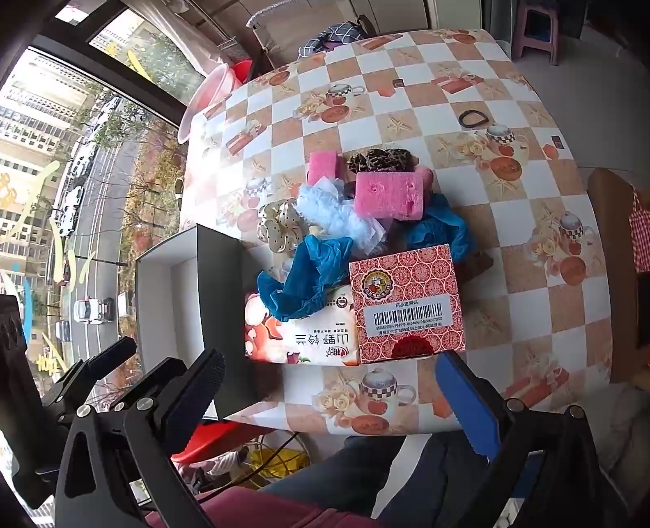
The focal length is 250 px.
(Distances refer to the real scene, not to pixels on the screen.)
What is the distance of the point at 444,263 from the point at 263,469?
3.710 ft

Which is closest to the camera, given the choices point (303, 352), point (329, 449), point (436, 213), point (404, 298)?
point (404, 298)

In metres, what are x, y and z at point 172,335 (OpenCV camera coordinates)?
(-0.321, 0.145, 0.447)

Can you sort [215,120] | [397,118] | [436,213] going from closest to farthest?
[436,213], [397,118], [215,120]

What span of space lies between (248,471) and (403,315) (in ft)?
3.832

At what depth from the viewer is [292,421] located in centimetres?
33.6

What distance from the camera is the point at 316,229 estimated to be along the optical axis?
1.111ft

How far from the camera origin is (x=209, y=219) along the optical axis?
469 mm

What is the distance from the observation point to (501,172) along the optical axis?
286 millimetres

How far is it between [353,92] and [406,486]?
0.684 metres

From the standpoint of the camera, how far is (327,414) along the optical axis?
318 mm

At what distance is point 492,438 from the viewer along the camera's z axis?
5.3 cm

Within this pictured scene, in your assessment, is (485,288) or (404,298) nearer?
(404,298)

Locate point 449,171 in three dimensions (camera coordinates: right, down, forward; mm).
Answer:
(177, -136, 315)

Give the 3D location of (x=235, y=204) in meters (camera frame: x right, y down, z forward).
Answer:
(-0.167, -0.113, 0.447)

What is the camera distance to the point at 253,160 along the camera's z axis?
1.478 feet

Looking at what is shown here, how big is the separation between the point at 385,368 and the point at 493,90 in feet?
1.654

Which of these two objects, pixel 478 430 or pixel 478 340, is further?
pixel 478 340

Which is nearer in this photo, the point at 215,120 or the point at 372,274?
the point at 372,274

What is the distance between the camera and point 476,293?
281 mm

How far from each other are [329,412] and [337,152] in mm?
386

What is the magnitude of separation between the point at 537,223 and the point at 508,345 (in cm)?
17.3

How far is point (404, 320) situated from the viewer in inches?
6.62
